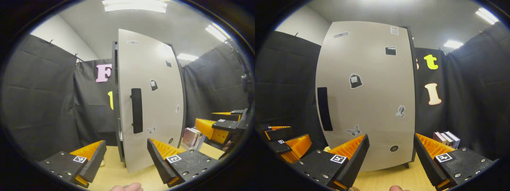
the spot at (416, 59) or the door at pixel (366, 97) in front: The door at pixel (366, 97).
range to the spot at (381, 76): 11.4 inches.
front-most of the spot at (351, 92), the spot at (446, 52): The spot at (351, 92).
farther item, the spot at (447, 119) vs the spot at (325, 57): The spot at (447, 119).
